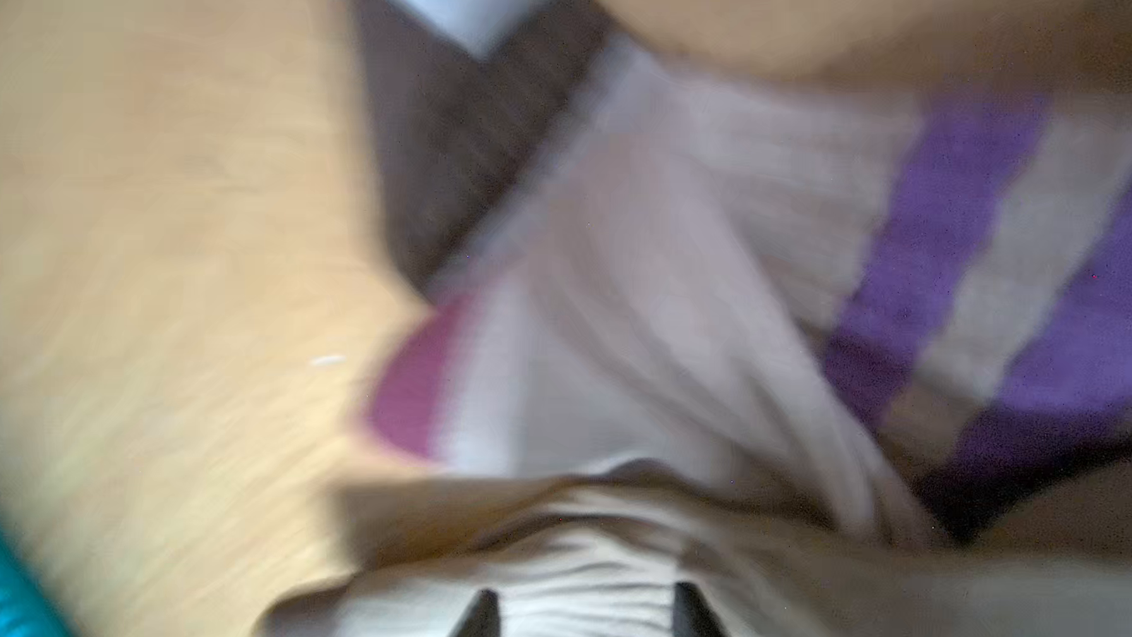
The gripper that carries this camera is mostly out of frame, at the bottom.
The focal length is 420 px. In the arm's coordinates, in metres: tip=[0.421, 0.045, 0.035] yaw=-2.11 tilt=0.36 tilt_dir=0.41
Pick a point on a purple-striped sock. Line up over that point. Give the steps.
Purple-striped sock: at (945, 220)
Going straight down, the gripper lands at: (591, 570)
Offset right in the image ≈ 0.060 m
Offset up in the image ≈ 0.078 m
Image right, in the arm's axes = (cos(yaw), sin(yaw)) = (cos(-2.11), sin(-2.11)) = (-0.513, -0.858)
Image up, in the arm's axes = (-sin(yaw), cos(yaw)) = (0.858, -0.513)
Move = offset right * image right + offset up * image up = 0.060 * (-0.513, -0.858) + 0.078 * (0.858, -0.513) = (0.036, -0.091) m
Goal = tip + move = (0.421, 0.045) + (0.036, -0.091) = (0.457, -0.046) m
Distance to move = sqrt(0.036^2 + (-0.091)^2) = 0.098 m
Lined up already (within 0.02 m)? 0.098 >= 0.02, so no
